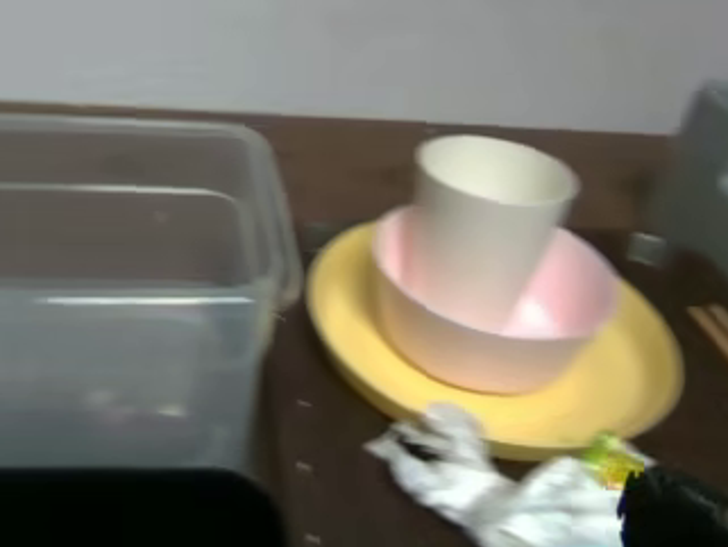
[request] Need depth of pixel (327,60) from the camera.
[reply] 573 mm
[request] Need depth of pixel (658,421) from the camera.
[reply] 369 mm
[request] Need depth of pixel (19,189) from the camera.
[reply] 318 mm
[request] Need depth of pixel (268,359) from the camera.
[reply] 356 mm
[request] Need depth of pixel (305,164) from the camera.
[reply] 536 mm
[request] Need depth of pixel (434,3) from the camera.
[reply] 567 mm
